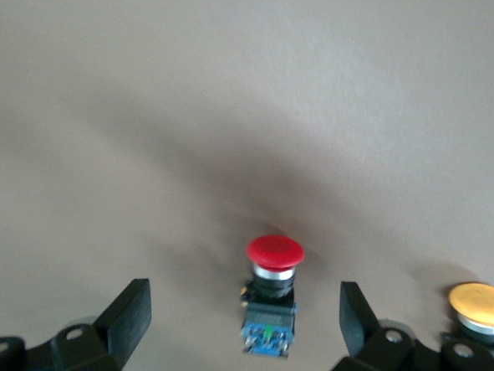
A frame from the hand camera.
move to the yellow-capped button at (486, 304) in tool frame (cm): right: 16, down: 3, forward: 4
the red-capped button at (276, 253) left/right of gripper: right
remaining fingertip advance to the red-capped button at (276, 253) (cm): 5
